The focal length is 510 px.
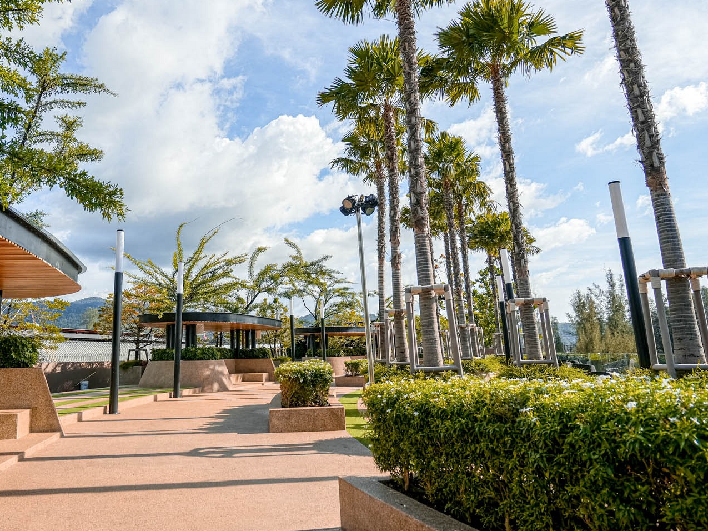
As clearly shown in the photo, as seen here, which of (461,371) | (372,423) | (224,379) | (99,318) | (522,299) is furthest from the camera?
(99,318)

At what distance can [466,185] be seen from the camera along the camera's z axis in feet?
94.6

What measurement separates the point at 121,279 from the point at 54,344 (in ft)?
45.9

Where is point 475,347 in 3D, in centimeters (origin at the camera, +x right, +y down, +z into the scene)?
(477, 330, 2197)

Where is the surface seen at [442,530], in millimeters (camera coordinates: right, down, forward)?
(488, 1537, 3154)

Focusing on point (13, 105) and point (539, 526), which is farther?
point (13, 105)

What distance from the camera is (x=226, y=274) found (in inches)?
1121

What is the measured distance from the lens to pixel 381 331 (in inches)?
857

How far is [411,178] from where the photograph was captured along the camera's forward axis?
1159 centimetres

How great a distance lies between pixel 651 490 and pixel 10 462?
7152mm

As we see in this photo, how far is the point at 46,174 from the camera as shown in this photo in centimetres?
562

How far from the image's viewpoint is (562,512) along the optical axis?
8.92ft

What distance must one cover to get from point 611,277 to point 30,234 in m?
62.0

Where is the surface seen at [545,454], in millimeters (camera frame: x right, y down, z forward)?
(922, 937, 2767)

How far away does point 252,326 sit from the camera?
24096 mm

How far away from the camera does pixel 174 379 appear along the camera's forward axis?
17.1m

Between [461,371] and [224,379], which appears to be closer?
[461,371]

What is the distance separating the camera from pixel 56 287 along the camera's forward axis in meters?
10.2

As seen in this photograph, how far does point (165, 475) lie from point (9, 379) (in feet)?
14.6

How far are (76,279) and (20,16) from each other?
545 centimetres

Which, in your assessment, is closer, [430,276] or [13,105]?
[13,105]

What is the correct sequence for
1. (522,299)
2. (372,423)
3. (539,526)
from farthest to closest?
(522,299) > (372,423) > (539,526)

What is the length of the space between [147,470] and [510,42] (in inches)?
577
